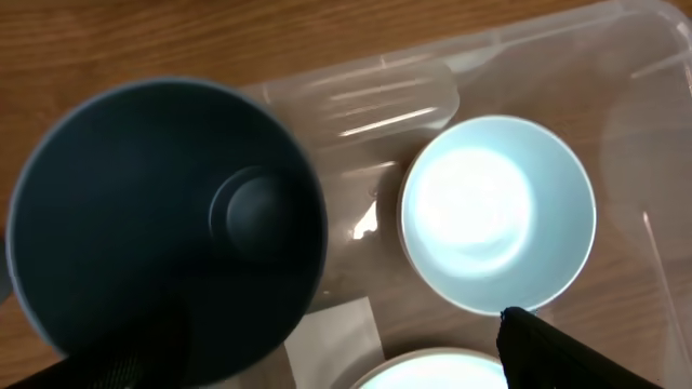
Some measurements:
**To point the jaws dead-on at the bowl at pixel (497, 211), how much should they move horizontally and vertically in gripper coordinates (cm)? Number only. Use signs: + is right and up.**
(10.9, -4.9)

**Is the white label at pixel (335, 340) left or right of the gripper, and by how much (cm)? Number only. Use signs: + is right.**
-0.9

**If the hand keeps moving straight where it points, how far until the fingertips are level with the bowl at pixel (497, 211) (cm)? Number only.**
15.1

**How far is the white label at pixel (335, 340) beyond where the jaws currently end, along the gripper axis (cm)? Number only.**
12.5

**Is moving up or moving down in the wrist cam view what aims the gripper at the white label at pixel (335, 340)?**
down

